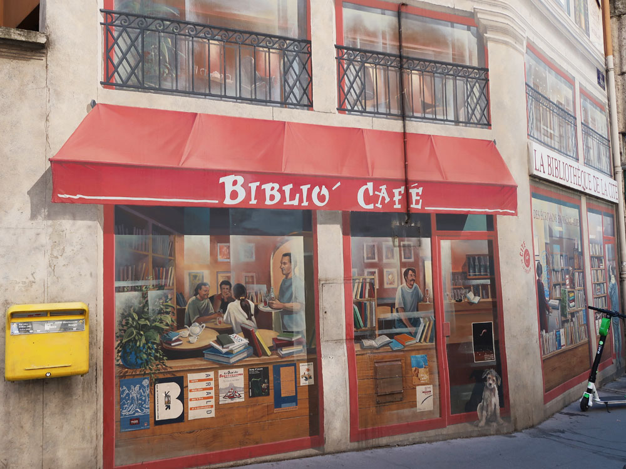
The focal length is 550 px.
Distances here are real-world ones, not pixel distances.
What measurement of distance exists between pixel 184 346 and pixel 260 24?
3.83 m

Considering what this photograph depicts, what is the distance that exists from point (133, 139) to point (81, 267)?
138 cm

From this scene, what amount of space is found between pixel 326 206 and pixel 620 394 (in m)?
7.21

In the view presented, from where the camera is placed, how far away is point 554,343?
8.84m

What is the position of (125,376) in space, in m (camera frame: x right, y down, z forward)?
(-1.91, 1.45, 5.62)

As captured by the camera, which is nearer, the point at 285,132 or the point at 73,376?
the point at 73,376

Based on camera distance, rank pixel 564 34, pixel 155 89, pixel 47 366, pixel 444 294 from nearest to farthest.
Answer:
pixel 47 366, pixel 155 89, pixel 444 294, pixel 564 34

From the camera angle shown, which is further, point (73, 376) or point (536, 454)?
point (536, 454)

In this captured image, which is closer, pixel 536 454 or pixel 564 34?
pixel 536 454

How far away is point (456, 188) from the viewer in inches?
273

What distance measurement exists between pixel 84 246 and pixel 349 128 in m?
3.33

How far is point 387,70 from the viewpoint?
23.9 ft

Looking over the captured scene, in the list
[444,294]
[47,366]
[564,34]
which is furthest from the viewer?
[564,34]

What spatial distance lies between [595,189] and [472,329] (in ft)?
17.2

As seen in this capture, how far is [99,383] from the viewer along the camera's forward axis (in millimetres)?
5426

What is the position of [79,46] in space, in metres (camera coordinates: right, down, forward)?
(-2.35, -1.90, 5.58)

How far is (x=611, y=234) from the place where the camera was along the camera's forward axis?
470 inches

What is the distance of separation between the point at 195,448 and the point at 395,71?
524 cm

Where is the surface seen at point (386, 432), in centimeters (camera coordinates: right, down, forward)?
(90, 243, 677)

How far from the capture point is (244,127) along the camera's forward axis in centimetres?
618

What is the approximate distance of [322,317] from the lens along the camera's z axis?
653 centimetres

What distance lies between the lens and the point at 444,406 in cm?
715

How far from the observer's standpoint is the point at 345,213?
675 cm
